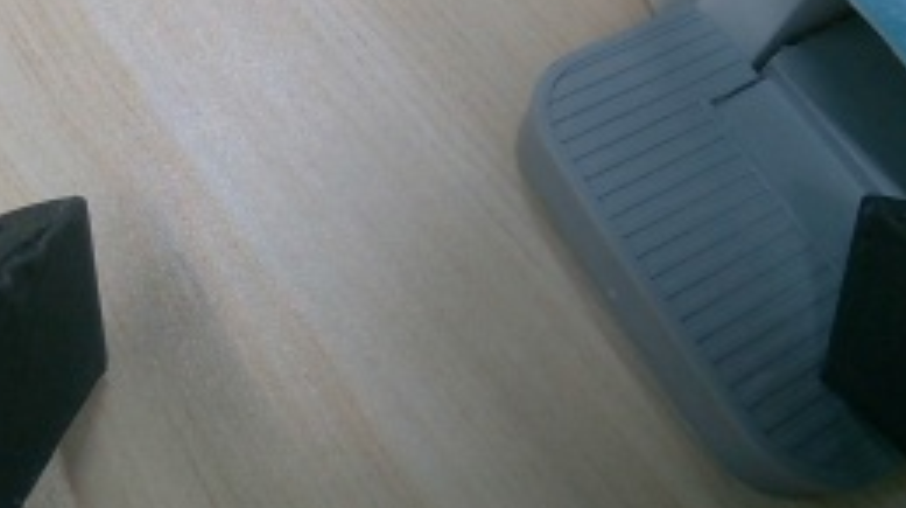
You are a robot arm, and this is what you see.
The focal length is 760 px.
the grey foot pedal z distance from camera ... 4 inches
